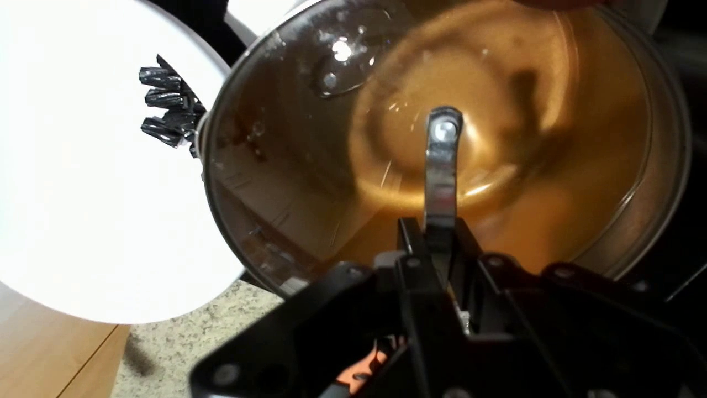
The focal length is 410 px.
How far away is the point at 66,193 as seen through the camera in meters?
0.409

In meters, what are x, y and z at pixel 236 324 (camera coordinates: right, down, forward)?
(-0.180, 0.185, 0.607)

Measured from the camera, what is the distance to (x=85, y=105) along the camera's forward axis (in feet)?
1.271

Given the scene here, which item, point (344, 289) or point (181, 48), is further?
point (181, 48)

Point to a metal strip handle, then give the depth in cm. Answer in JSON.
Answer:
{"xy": [442, 177], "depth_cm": 16.1}

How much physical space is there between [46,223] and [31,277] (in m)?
0.053

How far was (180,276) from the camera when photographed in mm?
417

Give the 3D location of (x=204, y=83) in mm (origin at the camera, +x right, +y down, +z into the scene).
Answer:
(-102, -78, 272)

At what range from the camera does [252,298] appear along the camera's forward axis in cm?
58.1

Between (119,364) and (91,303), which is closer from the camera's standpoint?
(91,303)

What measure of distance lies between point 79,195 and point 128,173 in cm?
4.9

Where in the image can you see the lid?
(397, 210)

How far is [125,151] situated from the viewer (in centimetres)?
42.6

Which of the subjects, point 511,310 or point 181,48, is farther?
point 181,48

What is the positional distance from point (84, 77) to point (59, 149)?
8.0 centimetres

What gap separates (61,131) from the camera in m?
0.388

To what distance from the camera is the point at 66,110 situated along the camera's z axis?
38.0 centimetres

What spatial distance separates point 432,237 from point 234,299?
490 millimetres

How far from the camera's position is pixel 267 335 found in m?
0.094
